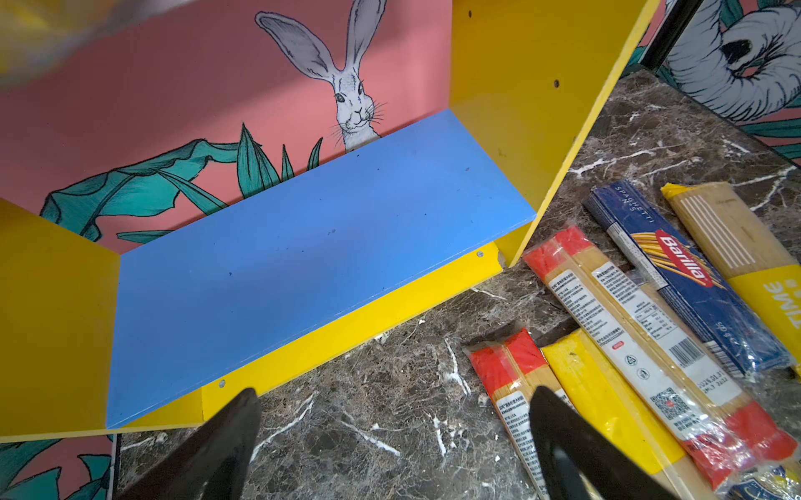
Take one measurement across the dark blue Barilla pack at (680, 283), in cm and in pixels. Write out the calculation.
Real size: about 7.4 cm
Endpoints: (664, 298), (706, 261)
Apparent size = sqrt((706 - 664)^2 + (298 - 261)^2) = 56 px
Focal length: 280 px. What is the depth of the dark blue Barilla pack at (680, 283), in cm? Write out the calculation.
Distance = focal length * real size / apparent size = 280 * 7.4 / 56 = 37.0 cm
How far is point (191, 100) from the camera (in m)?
0.358
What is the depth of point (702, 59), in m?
0.564
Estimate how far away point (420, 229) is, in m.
0.327
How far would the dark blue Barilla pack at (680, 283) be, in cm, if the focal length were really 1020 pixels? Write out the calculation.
Distance = focal length * real size / apparent size = 1020 * 7.4 / 56 = 134.8 cm
